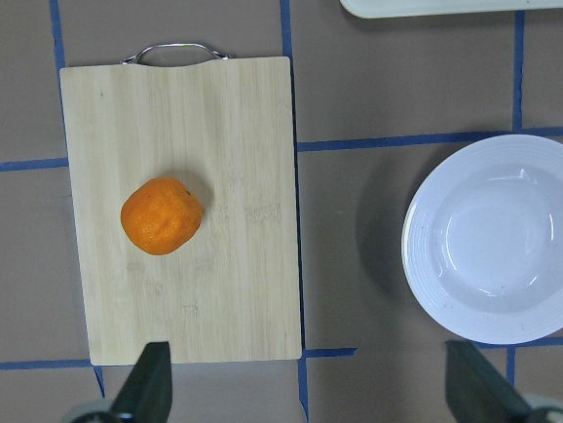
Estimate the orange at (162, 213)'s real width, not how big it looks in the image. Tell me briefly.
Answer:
Somewhere near 7 centimetres.
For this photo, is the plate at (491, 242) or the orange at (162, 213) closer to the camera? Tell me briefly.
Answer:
The orange is the nearer one.
